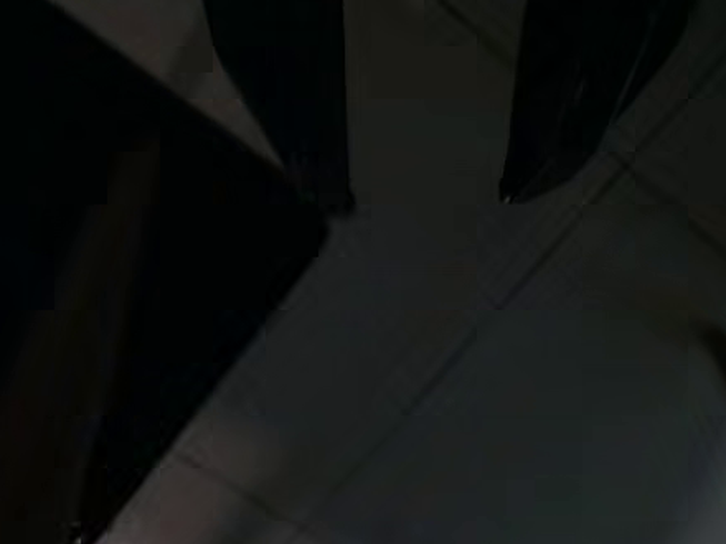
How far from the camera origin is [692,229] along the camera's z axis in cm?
75.5

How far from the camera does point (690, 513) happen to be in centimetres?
86.5

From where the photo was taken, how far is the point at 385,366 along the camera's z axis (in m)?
0.80

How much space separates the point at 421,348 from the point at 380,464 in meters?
0.17

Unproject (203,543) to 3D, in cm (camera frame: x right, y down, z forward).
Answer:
(-21.1, 35.9, 86.2)

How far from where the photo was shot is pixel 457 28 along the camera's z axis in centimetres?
66.8

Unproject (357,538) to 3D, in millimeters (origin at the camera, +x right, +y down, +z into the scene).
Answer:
(-8, 354, 867)

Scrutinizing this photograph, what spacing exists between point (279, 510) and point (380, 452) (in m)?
0.16

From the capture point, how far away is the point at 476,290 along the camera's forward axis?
0.76 metres

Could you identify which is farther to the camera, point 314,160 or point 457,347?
point 457,347

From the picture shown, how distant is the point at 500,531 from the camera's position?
0.87 meters

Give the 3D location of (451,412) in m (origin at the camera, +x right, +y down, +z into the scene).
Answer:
(0.109, 0.175, 0.816)

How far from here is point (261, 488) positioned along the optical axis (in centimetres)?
84.3

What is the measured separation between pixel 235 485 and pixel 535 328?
1.401 feet

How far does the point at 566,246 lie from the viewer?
0.75 metres

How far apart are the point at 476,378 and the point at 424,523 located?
220 mm

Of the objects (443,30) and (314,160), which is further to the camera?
(443,30)

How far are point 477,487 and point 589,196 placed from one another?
0.40 metres

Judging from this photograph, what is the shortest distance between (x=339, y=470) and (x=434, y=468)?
4.83 inches

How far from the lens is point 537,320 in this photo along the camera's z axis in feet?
2.55
